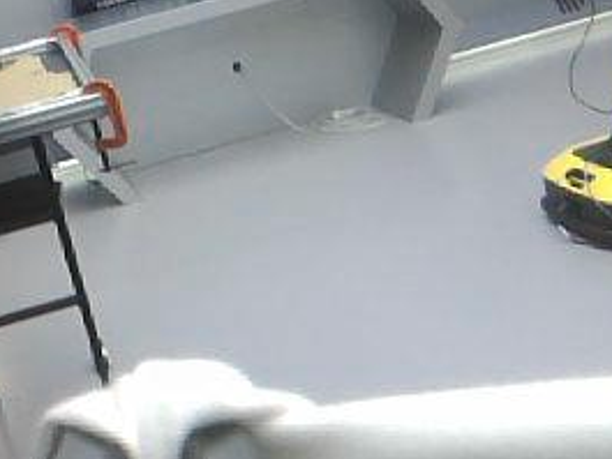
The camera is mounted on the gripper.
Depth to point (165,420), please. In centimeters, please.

11.1 cm

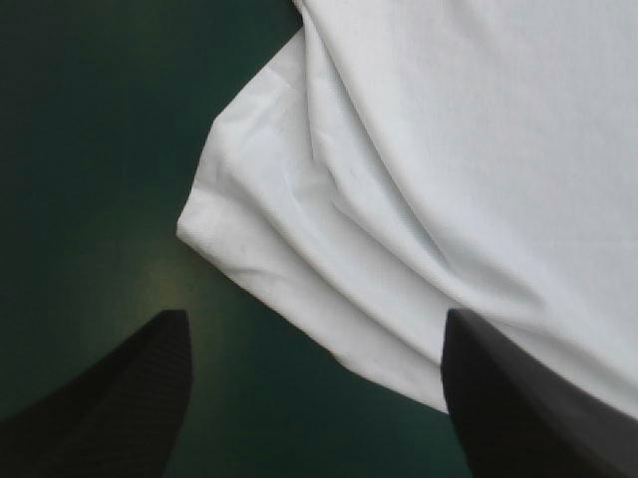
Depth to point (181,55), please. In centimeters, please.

31.4 cm

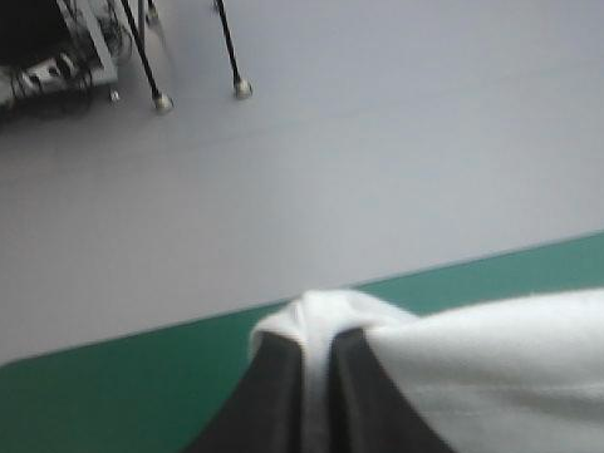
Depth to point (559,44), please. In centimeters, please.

289.6 cm

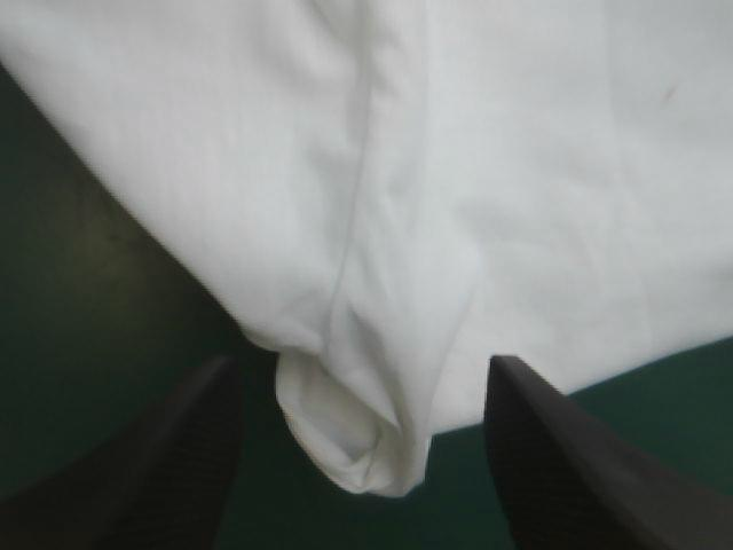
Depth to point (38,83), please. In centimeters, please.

16.9 cm

